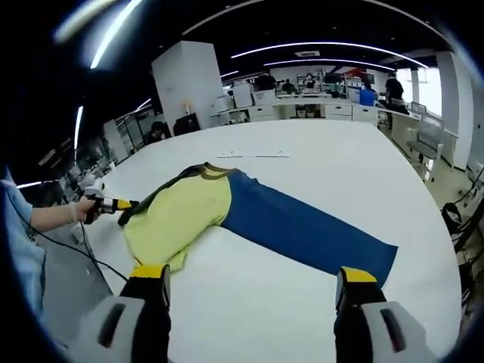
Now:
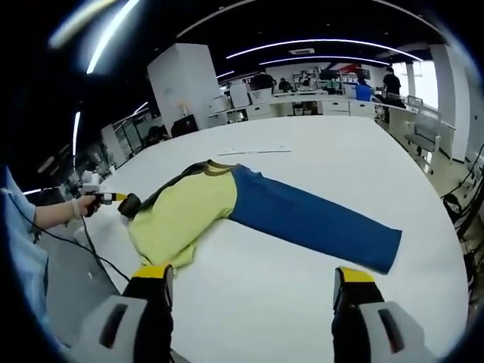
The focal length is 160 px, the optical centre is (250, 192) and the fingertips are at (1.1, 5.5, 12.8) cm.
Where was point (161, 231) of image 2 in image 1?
[155, 235]
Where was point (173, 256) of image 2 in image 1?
[165, 262]
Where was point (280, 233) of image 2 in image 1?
[271, 244]
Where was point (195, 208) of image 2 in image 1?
[189, 213]
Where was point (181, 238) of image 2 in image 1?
[173, 243]
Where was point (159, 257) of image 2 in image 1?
[151, 262]
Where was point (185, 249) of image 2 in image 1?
[176, 256]
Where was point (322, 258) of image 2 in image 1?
[313, 272]
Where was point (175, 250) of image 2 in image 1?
[166, 255]
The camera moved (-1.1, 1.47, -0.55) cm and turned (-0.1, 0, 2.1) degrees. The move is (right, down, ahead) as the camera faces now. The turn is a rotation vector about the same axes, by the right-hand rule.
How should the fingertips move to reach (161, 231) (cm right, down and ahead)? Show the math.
In image 1: (155, 235)
Lens distortion: too large to triangulate
Depth ≈ 29.4 cm
Right of the camera ≈ -18.8 cm
Down from the camera ≈ 8.3 cm
Offset = (right, down, depth) - fingertips = (-18.8, 8.3, 29.4) - (1.1, 5.5, 12.8) = (-19.9, 2.8, 16.6) cm
Would closing now pinch that exact spot? no
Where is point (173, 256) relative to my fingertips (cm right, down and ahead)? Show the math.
In image 1: (165, 262)
Lens distortion: too large to triangulate
Depth ≈ 22.6 cm
Right of the camera ≈ -12.7 cm
Down from the camera ≈ 10.6 cm
Offset = (right, down, depth) - fingertips = (-12.7, 10.6, 22.6) - (1.1, 5.5, 12.8) = (-13.8, 5.1, 9.8) cm
Would closing now pinch that exact spot? no
